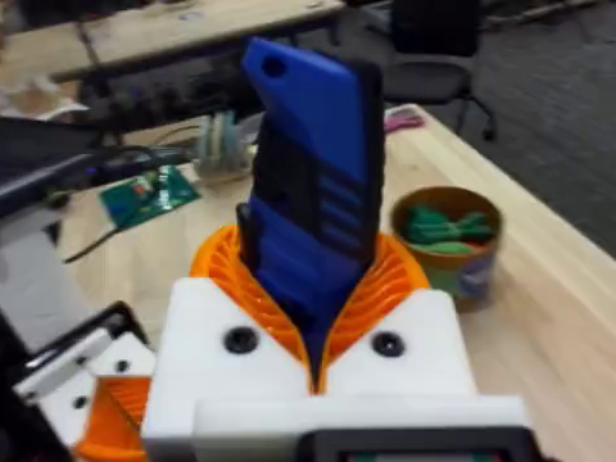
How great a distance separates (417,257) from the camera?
57.6 centimetres

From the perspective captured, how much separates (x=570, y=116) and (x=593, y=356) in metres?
2.74

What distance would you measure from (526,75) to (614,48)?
0.86 meters

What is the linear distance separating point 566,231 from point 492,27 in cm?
413.5

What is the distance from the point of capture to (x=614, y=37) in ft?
12.41

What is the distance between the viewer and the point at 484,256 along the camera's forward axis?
0.57 meters

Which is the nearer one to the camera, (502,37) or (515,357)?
(515,357)

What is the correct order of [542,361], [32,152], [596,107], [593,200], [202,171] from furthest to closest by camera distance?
1. [596,107]
2. [593,200]
3. [32,152]
4. [202,171]
5. [542,361]

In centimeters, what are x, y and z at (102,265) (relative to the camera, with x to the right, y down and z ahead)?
(-35.1, 5.8, 79.9)

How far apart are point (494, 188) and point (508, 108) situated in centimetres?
247.1

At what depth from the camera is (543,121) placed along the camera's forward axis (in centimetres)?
280.5

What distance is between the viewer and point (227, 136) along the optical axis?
94.1 centimetres

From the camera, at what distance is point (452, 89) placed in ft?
7.11

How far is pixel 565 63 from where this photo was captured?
11.426 feet

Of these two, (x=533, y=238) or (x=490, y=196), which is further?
(x=490, y=196)

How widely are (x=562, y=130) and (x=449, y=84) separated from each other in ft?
3.12

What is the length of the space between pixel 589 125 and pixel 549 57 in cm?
121.8

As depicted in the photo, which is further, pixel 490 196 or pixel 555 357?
pixel 490 196

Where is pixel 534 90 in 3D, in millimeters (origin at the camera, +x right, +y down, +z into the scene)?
(1538, -956, 3176)

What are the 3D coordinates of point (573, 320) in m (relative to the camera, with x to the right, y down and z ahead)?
(0.329, 0.111, 0.584)

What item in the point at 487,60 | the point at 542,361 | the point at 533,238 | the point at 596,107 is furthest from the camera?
the point at 487,60

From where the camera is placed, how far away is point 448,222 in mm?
644

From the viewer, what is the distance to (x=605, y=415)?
1.582ft
